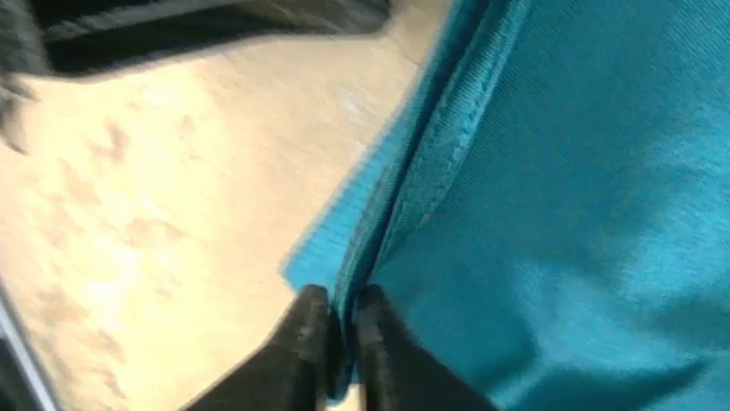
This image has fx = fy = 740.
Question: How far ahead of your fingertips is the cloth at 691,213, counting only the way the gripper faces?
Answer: around 0.8 cm

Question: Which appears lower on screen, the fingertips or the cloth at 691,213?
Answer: the fingertips

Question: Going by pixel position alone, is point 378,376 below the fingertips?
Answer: yes

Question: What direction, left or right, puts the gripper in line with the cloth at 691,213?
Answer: right

